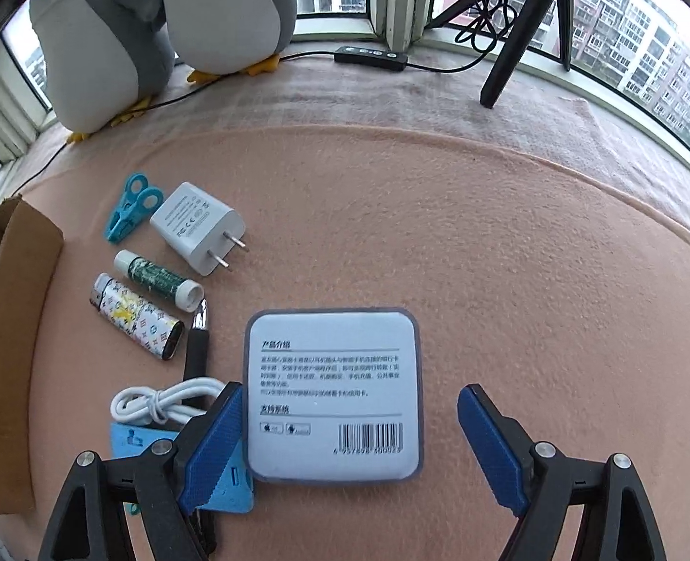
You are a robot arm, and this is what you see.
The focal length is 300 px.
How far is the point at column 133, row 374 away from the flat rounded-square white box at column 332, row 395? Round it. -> ~0.12 metres
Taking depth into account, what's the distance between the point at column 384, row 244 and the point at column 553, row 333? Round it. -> ~0.11 metres
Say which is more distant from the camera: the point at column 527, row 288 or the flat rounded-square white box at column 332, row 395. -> The point at column 527, row 288
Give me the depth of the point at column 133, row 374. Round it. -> ~0.13 metres
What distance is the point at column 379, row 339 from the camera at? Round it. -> ~0.11 metres
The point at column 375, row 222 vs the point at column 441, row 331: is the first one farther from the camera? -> Yes
